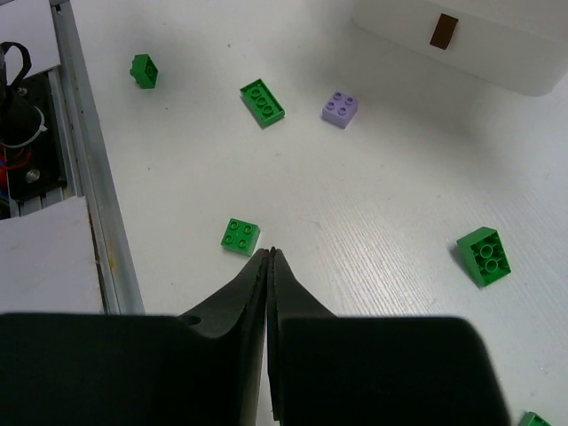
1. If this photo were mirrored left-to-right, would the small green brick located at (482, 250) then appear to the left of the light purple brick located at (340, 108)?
Yes.
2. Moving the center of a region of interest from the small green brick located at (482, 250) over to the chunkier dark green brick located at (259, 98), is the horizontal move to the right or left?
Left.
